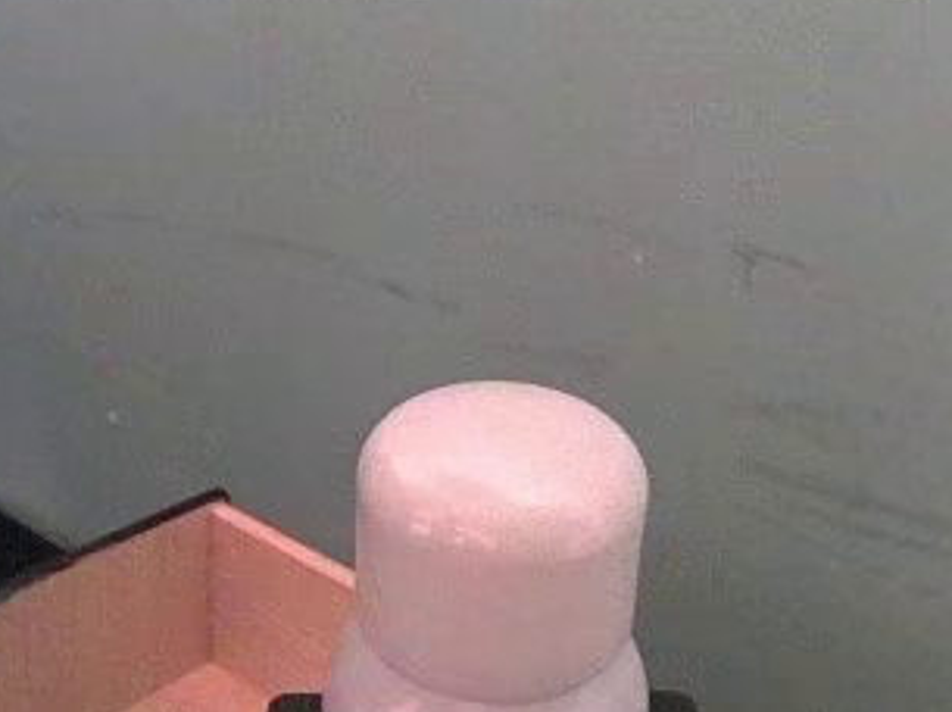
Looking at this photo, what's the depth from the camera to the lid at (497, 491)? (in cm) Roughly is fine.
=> Approx. 13 cm.
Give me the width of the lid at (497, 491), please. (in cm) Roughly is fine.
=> Approx. 3 cm.
